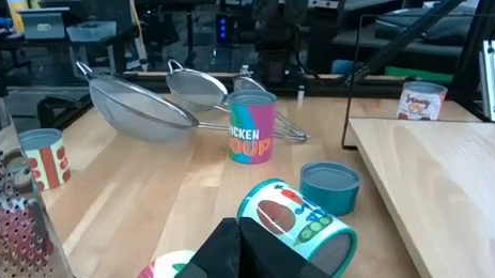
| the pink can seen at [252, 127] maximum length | 0.095 m |
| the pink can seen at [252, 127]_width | 0.059 m |
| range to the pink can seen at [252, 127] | 0.450 m |
